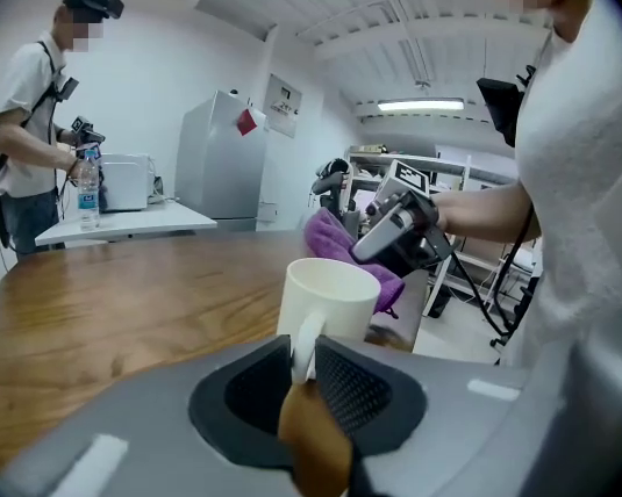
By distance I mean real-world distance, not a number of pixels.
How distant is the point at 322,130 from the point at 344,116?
837mm

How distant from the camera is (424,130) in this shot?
277.9 cm

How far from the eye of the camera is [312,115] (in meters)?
2.069

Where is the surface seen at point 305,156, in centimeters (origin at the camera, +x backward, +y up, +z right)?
(-222.6, 126.0, -7.0)

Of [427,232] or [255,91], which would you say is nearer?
[427,232]

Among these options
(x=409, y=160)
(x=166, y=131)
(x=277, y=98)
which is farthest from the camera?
(x=409, y=160)

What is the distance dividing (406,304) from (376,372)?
12.42 inches

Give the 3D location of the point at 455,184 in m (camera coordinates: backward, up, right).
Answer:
(-2.183, 0.979, 2.200)

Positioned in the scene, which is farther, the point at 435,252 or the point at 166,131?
the point at 166,131

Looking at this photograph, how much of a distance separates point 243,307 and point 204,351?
0.291 feet

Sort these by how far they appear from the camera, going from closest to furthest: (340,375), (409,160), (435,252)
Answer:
1. (340,375)
2. (435,252)
3. (409,160)

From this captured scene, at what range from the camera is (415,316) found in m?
0.287

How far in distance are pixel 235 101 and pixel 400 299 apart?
148.4 centimetres

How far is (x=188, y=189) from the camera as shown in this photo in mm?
1108

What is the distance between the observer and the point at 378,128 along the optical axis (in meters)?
3.281

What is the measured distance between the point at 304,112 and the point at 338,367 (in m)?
2.625

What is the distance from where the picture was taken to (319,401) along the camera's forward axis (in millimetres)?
128

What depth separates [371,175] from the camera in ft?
10.555

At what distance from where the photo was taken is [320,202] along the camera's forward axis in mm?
2508

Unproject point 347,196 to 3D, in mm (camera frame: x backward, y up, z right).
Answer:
(-1496, 454, 318)

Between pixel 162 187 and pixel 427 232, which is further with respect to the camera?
pixel 162 187

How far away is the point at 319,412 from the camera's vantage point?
117 mm

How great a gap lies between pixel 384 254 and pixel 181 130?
182.4 cm
